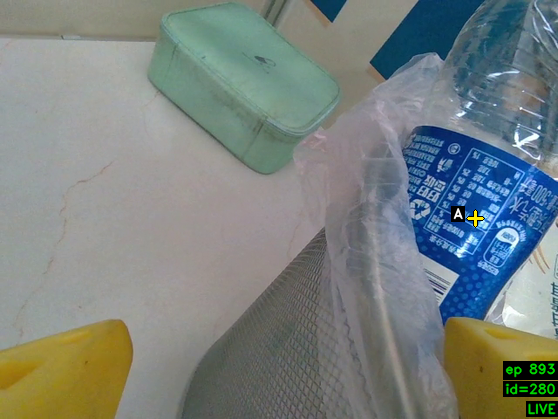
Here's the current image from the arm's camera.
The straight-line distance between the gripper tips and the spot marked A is 0.07m.
